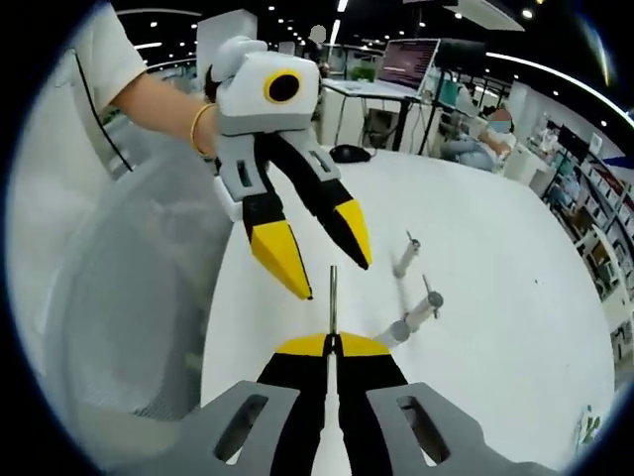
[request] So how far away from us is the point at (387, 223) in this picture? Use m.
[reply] 0.34 m.
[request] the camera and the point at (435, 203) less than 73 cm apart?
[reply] Yep.
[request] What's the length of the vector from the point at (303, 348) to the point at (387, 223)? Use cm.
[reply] 29 cm.
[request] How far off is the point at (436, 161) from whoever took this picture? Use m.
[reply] 0.58 m.
